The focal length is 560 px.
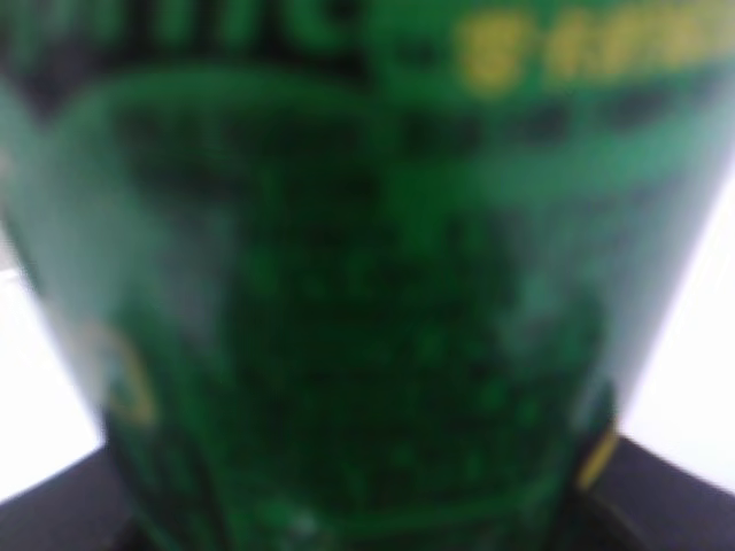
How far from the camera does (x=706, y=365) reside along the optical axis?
17.0cm

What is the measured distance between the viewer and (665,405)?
0.159 metres

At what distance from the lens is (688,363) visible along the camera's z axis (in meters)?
0.171

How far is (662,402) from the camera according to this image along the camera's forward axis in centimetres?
16.0

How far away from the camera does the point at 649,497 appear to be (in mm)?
66

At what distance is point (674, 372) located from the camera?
16.8cm

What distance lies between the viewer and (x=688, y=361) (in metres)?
0.171
